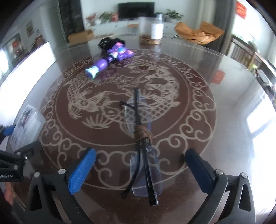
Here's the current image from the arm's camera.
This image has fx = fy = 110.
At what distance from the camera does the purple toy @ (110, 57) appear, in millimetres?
The purple toy @ (110, 57) sits about 199 millimetres away.

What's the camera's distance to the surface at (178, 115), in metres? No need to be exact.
It's 0.14 metres away.

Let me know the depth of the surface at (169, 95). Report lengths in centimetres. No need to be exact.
16 centimetres, roughly.

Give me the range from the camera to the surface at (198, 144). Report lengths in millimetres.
It's about 120 millimetres away.

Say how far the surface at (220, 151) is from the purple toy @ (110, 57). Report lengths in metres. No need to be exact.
roughly 0.27 metres

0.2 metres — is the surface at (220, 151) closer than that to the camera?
yes

